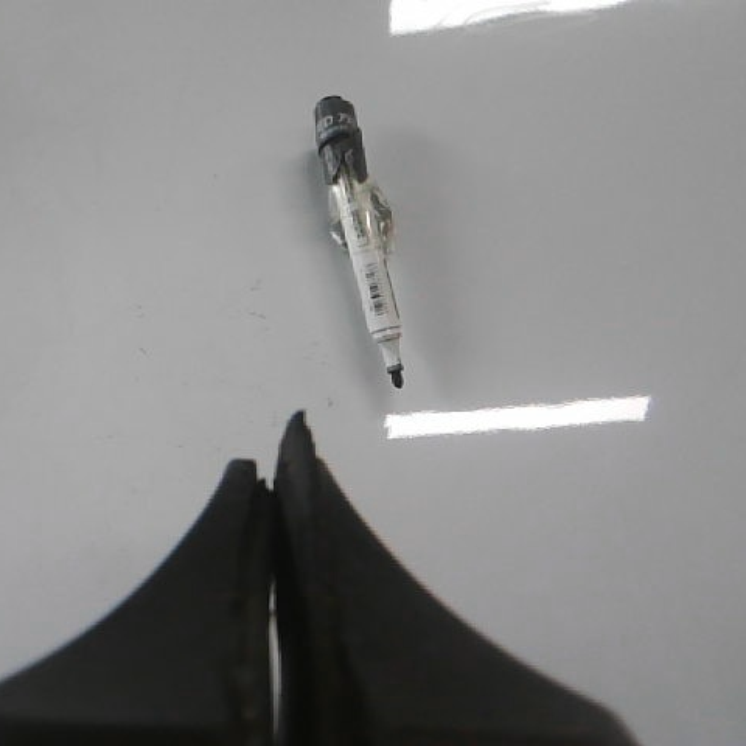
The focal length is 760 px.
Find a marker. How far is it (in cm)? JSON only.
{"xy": [359, 209], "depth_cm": 34.2}
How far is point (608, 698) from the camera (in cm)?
32.1
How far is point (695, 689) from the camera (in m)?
0.319
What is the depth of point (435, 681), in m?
0.063
